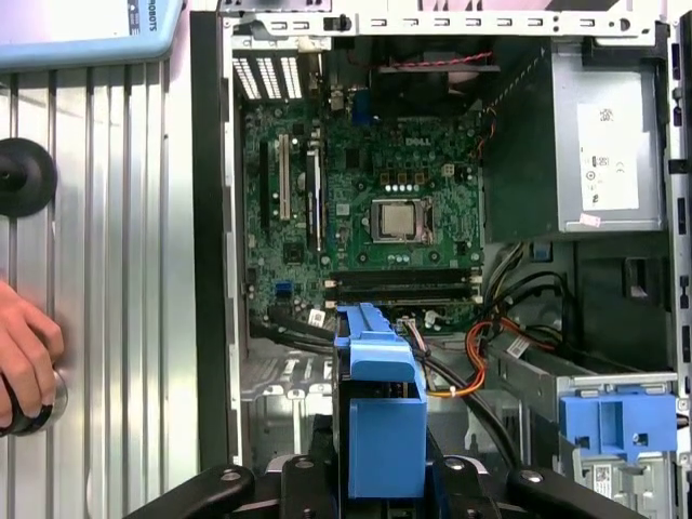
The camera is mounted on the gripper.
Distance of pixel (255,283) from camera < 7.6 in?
no

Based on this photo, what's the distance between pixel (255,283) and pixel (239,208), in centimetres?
7.7 cm

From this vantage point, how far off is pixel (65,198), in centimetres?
45.1 cm

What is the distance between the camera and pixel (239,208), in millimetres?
419 mm

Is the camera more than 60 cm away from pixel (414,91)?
no

